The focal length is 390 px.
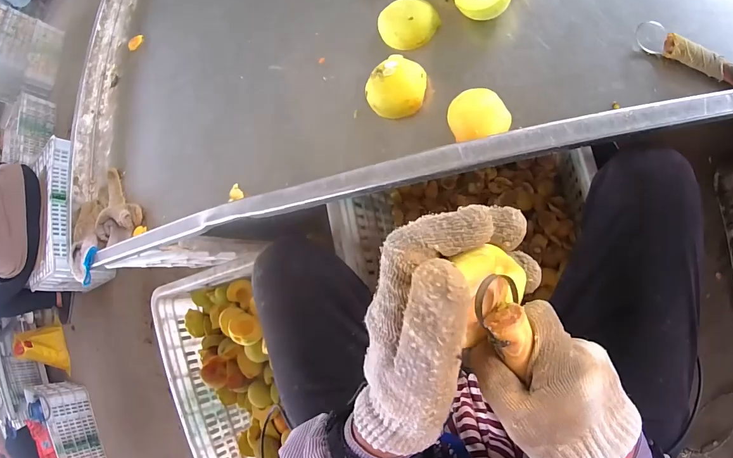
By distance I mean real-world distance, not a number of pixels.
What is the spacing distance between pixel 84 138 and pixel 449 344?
2.707 feet

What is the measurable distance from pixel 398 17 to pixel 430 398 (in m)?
0.355

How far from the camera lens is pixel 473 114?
0.328 m

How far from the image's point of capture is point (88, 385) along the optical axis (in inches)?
51.57

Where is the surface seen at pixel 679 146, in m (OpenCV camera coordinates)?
(0.614, -0.160, 0.571)

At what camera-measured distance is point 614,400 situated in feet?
0.581

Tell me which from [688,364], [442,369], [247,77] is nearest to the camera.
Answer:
[442,369]

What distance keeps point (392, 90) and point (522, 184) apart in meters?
0.401

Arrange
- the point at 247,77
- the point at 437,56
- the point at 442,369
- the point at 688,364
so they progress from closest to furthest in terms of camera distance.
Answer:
the point at 442,369, the point at 688,364, the point at 437,56, the point at 247,77

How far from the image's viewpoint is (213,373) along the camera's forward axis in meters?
0.735

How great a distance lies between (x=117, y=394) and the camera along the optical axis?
1.189 metres

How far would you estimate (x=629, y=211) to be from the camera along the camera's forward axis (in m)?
0.250

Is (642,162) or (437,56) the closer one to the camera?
(642,162)

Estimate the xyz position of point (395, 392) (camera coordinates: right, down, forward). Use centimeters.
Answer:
(1.3, 8.2, 18.2)

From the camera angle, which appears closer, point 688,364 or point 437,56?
point 688,364

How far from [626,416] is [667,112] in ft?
0.789

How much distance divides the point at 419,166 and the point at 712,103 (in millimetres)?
273

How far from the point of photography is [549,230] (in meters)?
0.633

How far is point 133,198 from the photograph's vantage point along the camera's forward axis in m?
0.563

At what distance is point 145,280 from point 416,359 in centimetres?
121.9

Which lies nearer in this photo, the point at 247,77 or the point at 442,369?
the point at 442,369

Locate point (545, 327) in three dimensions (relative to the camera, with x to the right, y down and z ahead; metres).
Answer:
(0.095, 0.054, 0.188)

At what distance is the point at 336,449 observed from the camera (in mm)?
225
